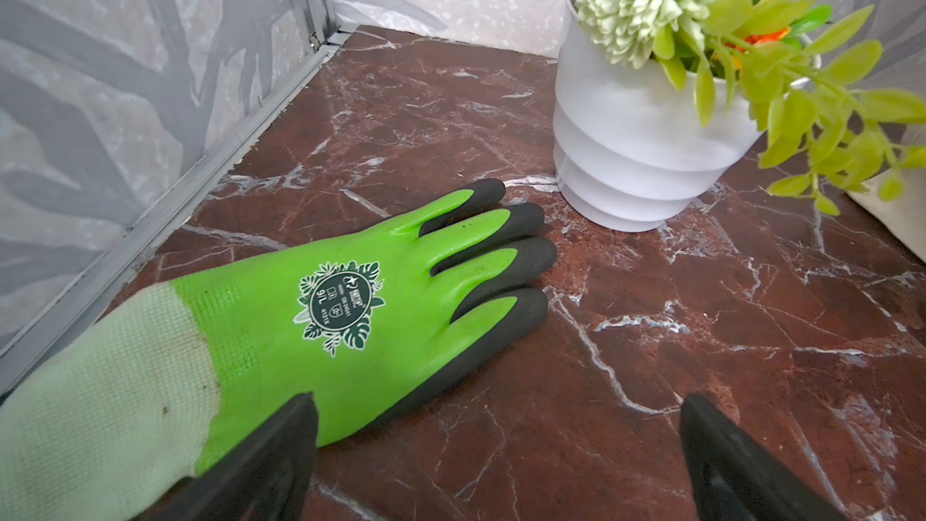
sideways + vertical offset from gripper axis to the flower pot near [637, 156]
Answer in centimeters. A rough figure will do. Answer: Right by 7 cm, then up by 3 cm
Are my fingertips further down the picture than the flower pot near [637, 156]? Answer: Yes
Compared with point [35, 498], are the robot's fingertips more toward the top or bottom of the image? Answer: Top
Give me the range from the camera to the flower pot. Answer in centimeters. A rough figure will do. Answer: About 18 cm
